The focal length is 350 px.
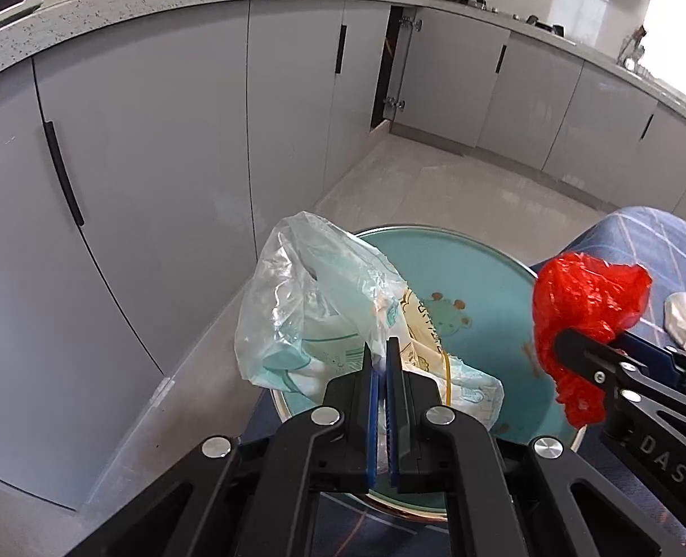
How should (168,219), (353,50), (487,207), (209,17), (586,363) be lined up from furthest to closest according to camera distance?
(487,207)
(353,50)
(168,219)
(209,17)
(586,363)

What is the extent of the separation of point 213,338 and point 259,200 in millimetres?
362

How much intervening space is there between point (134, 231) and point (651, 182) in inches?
83.56

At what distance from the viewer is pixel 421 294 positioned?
0.33m

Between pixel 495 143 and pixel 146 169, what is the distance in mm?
1646

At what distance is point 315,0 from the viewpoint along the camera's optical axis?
0.59 metres

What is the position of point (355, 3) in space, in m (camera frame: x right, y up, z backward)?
(0.013, 0.769, -0.750)

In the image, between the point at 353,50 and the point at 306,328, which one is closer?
the point at 306,328

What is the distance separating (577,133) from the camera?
131.5 centimetres

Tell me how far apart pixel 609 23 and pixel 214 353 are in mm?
2528

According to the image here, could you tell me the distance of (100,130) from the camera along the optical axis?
0.34 meters

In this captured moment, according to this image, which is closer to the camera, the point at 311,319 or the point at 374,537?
the point at 311,319

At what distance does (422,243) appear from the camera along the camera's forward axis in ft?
0.95

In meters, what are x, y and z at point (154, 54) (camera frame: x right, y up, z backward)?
(-0.269, 0.299, -0.351)

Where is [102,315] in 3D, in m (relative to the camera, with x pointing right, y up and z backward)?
(-0.389, -0.064, -0.459)

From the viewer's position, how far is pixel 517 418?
24.9 cm

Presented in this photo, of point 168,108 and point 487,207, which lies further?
point 487,207

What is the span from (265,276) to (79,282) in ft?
1.43

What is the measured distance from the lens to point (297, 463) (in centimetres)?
6.3

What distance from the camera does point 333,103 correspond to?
0.95m

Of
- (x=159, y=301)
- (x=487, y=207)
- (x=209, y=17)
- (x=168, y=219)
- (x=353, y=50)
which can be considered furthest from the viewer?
(x=487, y=207)

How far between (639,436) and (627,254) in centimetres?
29.0

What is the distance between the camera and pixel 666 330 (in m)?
0.20
